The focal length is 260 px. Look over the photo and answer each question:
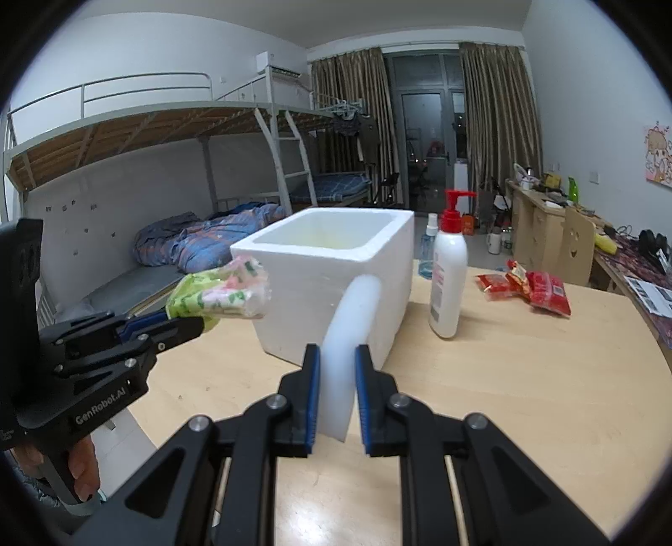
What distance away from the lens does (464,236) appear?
9.404ft

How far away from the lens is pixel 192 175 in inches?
81.97

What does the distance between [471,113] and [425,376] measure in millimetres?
3668

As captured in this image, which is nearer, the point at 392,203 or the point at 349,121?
the point at 349,121

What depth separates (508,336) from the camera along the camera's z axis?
0.316 metres

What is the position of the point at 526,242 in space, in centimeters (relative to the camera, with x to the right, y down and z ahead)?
(181.6, -41.8, 196.5)

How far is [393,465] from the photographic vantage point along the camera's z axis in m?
0.191

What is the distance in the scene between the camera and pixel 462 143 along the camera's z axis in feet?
9.521

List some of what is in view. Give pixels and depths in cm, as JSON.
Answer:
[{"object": "white foam strip", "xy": [349, 332], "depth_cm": 13.0}, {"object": "round wooden table", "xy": [525, 378], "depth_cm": 24.3}, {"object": "box", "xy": [336, 269], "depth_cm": 21.7}, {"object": "pack", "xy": [219, 294], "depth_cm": 13.6}]

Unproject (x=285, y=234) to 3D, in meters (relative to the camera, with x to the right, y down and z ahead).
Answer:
(-0.071, -0.070, 0.346)

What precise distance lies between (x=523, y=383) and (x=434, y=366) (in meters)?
0.122

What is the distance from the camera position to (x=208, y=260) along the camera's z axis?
1258 mm

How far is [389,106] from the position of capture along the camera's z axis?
2.927 m

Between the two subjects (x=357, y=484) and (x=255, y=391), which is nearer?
(x=357, y=484)

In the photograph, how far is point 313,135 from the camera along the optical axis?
3.601m

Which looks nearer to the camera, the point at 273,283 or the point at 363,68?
the point at 273,283

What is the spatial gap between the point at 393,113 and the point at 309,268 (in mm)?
3828

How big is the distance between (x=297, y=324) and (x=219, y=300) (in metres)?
0.150
